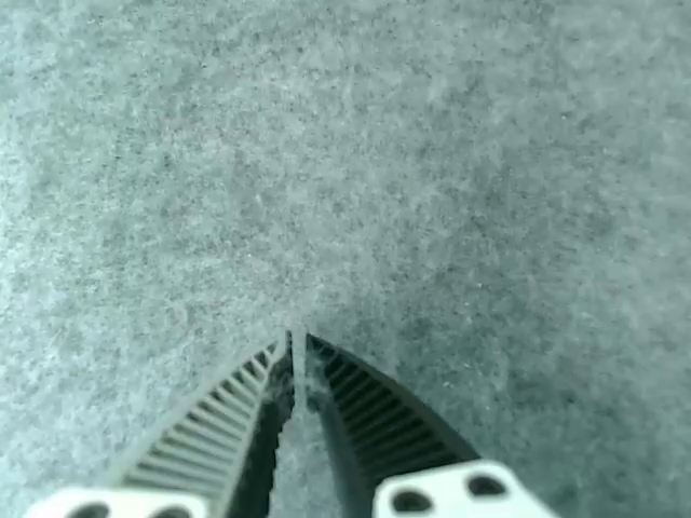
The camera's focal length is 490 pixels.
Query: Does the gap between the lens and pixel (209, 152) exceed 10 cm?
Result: Yes.
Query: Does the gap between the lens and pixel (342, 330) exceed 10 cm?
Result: Yes.
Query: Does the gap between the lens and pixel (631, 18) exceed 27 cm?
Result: No.
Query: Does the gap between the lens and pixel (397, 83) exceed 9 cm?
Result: Yes.
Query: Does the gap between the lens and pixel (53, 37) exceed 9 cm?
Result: Yes.
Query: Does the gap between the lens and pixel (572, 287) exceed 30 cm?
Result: No.
